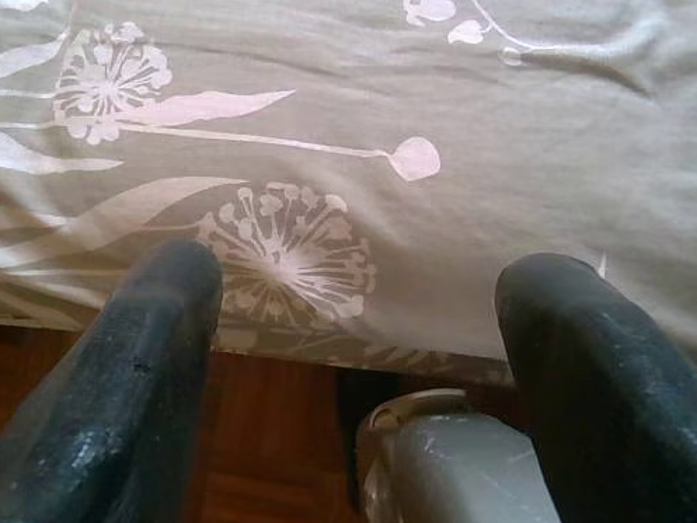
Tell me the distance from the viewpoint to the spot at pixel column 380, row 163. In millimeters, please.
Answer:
250 mm.
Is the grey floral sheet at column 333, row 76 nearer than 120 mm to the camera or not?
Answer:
No.
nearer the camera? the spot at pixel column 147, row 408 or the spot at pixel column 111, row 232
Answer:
The spot at pixel column 147, row 408.
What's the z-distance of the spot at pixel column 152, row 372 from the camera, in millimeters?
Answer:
62 mm.
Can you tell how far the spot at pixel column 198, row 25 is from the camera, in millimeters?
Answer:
254 mm.
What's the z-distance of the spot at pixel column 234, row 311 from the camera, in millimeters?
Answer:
279 mm.
